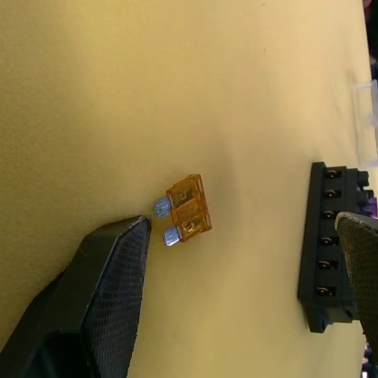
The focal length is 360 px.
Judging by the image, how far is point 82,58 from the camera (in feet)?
0.288

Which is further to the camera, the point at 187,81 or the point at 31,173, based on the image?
the point at 187,81

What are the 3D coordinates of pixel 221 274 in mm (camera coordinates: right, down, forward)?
(12, 30, 127)

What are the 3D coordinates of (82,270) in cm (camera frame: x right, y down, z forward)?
(-1.8, 1.4, 6.3)

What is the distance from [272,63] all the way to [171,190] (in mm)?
120

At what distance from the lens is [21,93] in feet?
0.245

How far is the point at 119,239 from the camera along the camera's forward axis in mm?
70

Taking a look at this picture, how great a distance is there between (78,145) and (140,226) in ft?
0.077

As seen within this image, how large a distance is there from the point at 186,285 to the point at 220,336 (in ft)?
0.090

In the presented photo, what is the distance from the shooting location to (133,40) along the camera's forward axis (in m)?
0.102

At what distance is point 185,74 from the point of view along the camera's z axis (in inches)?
4.74

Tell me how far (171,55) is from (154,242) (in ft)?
0.194

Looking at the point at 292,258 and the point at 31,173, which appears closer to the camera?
the point at 31,173

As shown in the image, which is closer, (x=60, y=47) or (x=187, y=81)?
(x=60, y=47)

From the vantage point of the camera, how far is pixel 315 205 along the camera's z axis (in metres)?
0.223

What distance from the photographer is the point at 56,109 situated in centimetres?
8.1

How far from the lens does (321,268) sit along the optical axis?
200 mm
